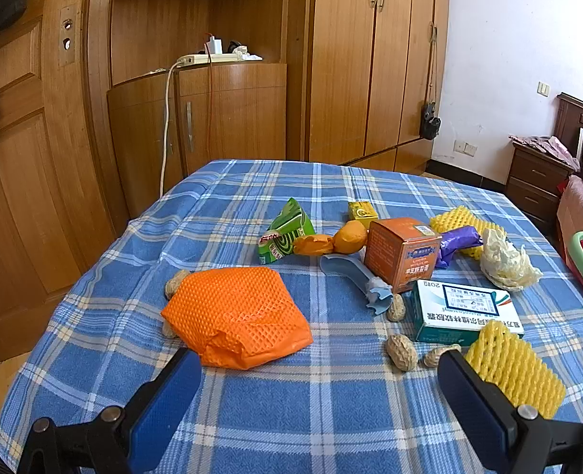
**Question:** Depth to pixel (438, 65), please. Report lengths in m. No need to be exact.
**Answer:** About 1.60 m.

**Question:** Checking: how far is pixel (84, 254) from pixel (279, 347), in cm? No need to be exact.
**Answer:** Looks like 85 cm.

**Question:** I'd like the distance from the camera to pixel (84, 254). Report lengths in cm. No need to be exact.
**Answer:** I'd estimate 74 cm.

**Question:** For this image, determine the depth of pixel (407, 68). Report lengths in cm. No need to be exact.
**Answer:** 128 cm or so.

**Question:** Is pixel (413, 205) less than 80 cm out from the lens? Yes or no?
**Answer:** Yes.

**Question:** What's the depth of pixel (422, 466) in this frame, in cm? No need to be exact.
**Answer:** That's 11 cm.

